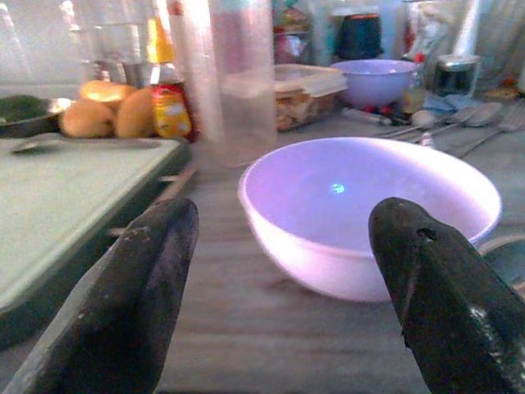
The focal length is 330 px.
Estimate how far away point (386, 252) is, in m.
0.089
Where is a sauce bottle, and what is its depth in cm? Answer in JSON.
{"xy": [172, 114], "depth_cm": 43.7}
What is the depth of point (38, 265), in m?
0.219
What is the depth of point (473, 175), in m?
0.199
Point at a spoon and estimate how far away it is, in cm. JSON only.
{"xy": [41, 143], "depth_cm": 41.3}
